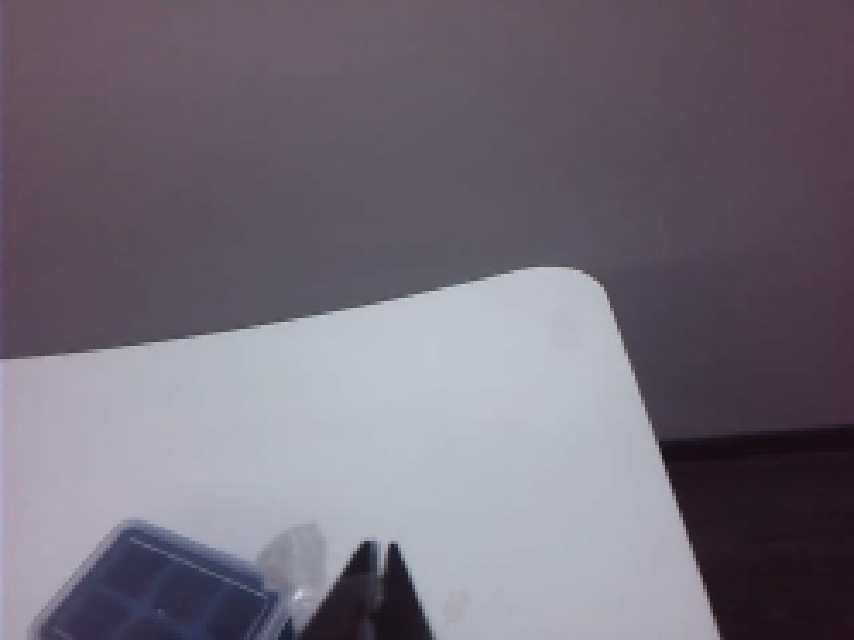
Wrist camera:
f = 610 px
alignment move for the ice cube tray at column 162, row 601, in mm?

119 millimetres to the left; 176 millimetres down

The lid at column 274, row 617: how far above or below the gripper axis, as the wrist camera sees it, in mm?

166 millimetres down

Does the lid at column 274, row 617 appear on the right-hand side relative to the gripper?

no

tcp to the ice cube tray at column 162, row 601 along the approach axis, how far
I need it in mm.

106 millimetres

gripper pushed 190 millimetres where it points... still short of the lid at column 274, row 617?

no

